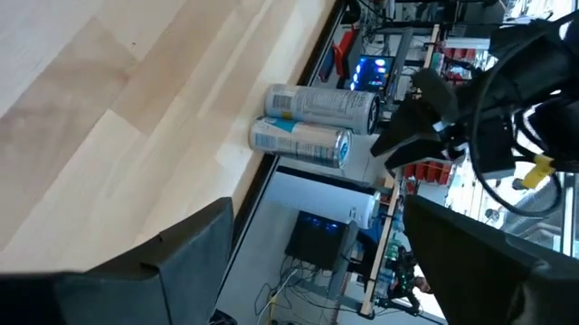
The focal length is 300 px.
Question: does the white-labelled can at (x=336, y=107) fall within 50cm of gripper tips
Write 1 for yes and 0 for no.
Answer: 1

